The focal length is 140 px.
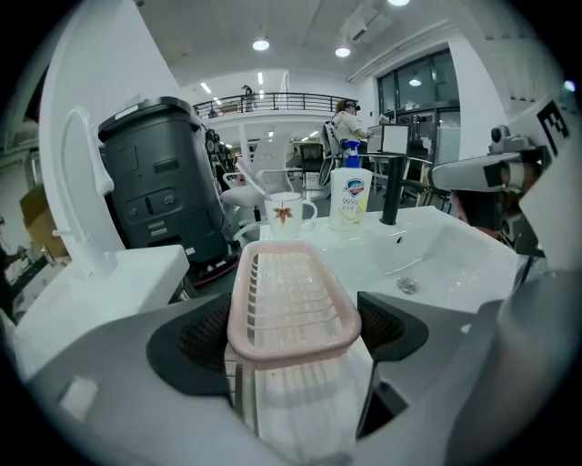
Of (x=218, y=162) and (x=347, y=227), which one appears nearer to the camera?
(x=347, y=227)

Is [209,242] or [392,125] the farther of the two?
[392,125]

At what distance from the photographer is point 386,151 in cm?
157.7

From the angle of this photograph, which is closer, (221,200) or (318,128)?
(221,200)

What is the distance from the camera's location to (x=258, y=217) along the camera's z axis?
118.9 cm

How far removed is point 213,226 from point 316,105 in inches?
256.44

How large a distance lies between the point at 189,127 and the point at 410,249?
1.051 meters

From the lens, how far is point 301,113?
4454 mm

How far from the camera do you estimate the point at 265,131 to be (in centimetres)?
506.6

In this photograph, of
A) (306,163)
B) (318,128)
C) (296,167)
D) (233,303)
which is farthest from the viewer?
(318,128)

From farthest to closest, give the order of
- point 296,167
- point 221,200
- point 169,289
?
point 296,167 > point 221,200 > point 169,289

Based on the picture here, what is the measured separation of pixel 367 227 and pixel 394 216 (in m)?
0.086

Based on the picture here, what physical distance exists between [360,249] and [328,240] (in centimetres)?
7.4

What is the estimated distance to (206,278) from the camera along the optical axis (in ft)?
2.399

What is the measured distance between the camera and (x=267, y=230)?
1.058ft

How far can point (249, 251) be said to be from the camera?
0.136 metres

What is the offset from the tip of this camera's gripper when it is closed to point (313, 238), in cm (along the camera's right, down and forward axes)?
(3.6, -3.6, 19.0)

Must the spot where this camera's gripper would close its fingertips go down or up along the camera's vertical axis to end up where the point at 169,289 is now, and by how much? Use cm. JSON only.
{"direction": "down", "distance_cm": 5.4}

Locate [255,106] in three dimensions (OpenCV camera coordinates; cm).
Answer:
(-144.9, -485.2, 420.0)

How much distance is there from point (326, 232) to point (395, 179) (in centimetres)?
22.0

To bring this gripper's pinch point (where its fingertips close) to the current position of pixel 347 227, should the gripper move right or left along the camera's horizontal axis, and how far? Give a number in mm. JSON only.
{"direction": "right", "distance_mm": 121}

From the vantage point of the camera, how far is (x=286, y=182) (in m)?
1.067

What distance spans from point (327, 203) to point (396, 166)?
6.493 ft

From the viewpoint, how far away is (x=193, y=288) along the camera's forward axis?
11.01 inches

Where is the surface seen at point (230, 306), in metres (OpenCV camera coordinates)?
(-0.043, 0.052, 0.083)

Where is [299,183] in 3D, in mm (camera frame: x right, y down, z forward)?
(188, -1381, 3855)

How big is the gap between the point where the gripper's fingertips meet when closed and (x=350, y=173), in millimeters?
250
